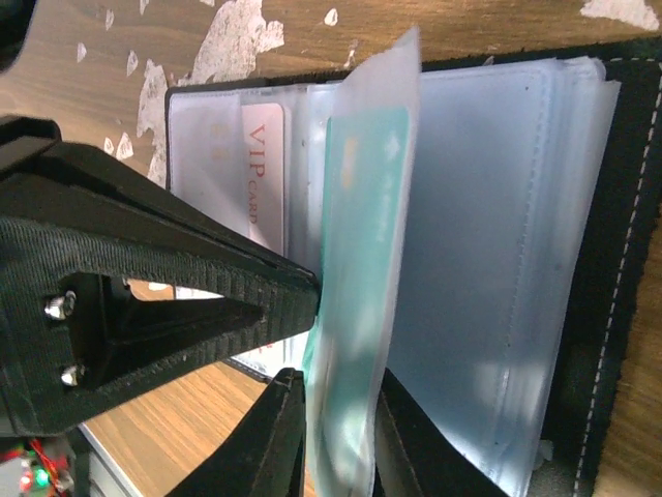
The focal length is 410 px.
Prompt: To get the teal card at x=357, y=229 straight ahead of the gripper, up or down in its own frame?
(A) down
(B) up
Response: B

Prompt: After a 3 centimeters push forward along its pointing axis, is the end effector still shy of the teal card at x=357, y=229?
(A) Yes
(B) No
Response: B

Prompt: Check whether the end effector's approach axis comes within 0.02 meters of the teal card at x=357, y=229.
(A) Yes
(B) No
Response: B

